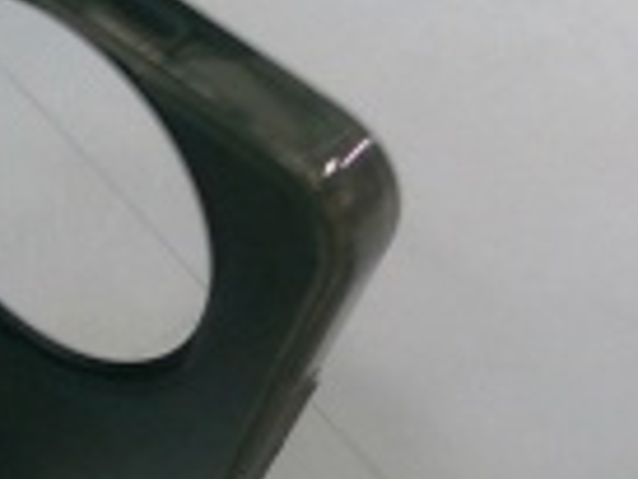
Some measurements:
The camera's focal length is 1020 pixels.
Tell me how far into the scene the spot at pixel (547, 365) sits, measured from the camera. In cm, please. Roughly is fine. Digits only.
31
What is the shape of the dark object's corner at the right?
Smoothly rounded
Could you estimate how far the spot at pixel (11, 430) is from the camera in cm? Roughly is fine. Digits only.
16
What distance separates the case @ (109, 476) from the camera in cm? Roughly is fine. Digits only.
15
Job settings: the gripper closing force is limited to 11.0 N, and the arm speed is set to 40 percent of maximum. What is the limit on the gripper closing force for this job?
The gripper closing force is limited to 11.0 N.
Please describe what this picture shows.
The picture shows a close, somewhat blurry view of part of a dark object with a glossy, translucent-looking rim and a large curved opening, set against a plain light grey surface with a thin line across it.
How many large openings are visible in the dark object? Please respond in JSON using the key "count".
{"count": 1}
